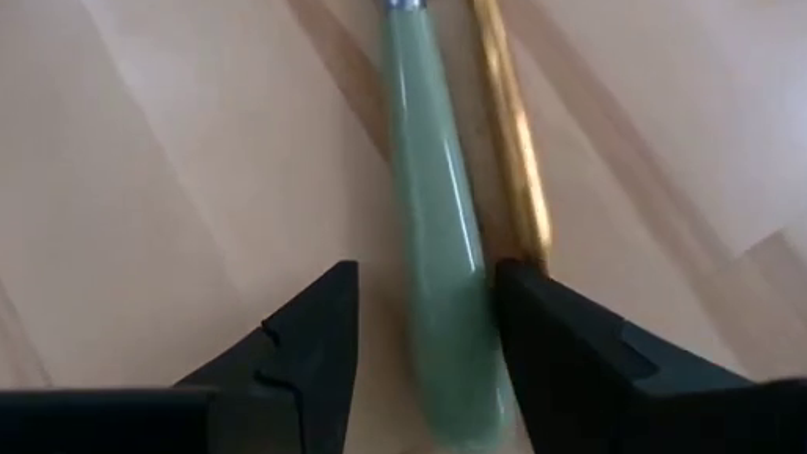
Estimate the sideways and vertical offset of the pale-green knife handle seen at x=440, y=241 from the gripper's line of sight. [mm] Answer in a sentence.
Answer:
The sideways and vertical offset from the gripper's axis to the pale-green knife handle seen at x=440, y=241 is 2 mm to the right and 8 mm up.
